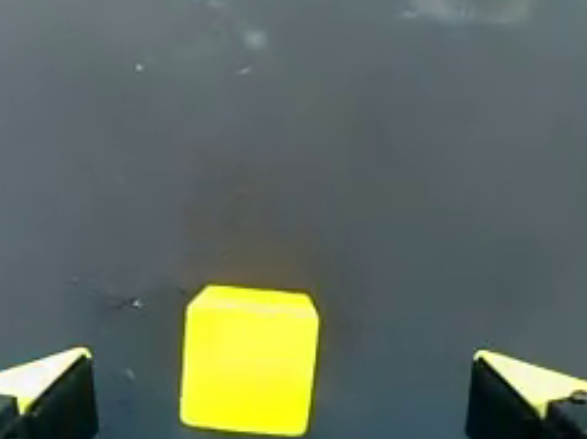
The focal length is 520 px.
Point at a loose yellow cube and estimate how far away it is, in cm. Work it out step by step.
Pixel: (250, 363)
Edges: (181, 355), (316, 367)
Span in pixels = √((316 - 181)² + (367 - 355)²) = 136 px
Actual span ≈ 3.1 cm
Distance = focal length × actual span / span in pixels = 520 × 3.1 / 136 = 11.9 cm
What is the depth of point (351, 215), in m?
0.145
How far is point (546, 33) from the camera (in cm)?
15.2
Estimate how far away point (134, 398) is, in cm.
13.9
